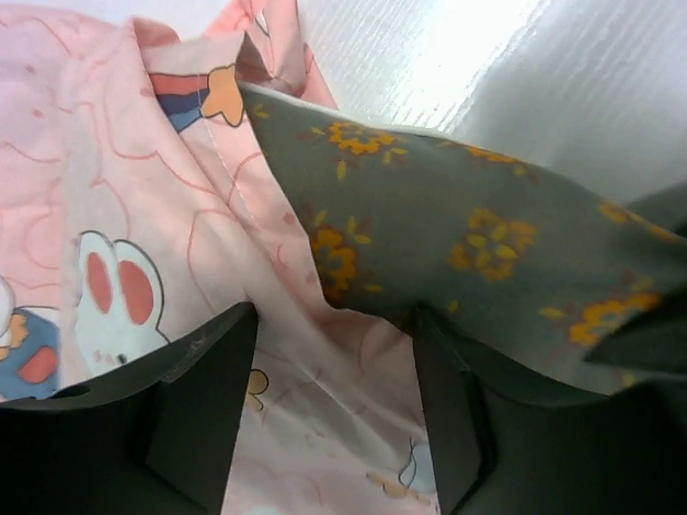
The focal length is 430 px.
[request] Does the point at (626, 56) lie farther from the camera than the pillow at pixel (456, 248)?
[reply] Yep.
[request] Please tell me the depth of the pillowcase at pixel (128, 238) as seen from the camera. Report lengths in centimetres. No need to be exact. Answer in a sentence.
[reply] Along the camera's viewing axis, the pillowcase at pixel (128, 238) is 15 centimetres out.
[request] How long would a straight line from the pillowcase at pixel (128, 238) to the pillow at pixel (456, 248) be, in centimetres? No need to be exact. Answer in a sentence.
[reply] The 3D distance between the pillowcase at pixel (128, 238) and the pillow at pixel (456, 248) comes to 11 centimetres.
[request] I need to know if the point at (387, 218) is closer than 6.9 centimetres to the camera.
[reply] Nope.
